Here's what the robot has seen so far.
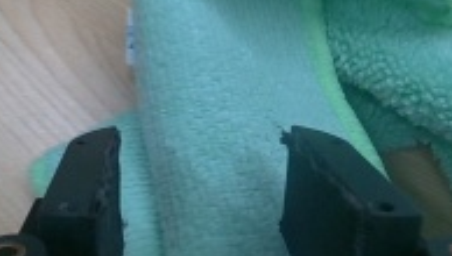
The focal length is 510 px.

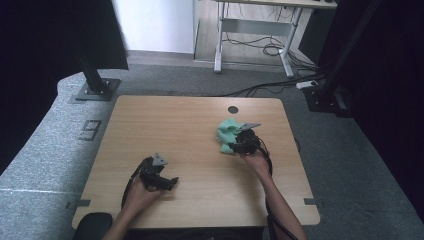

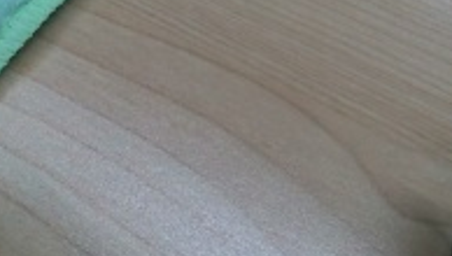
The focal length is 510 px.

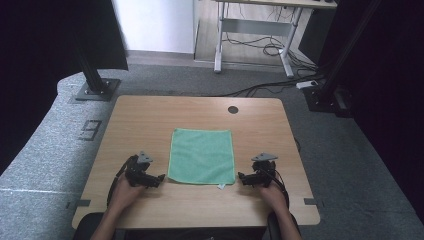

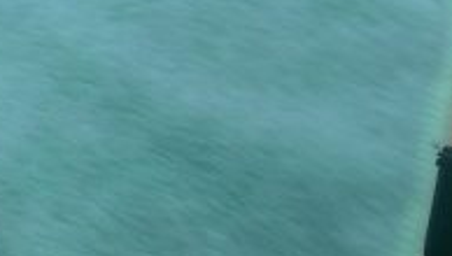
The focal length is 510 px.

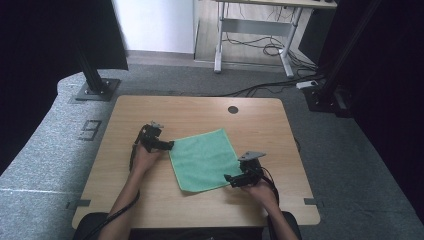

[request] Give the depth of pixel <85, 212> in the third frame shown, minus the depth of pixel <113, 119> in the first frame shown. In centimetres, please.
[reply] -6.4 cm.
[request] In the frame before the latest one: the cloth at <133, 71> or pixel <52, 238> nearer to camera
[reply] Pixel <52, 238>.
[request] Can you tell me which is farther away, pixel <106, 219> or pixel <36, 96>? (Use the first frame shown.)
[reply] Pixel <36, 96>.
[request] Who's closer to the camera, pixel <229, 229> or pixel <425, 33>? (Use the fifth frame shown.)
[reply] Pixel <229, 229>.
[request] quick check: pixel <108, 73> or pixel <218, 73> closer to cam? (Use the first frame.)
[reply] Pixel <218, 73>.
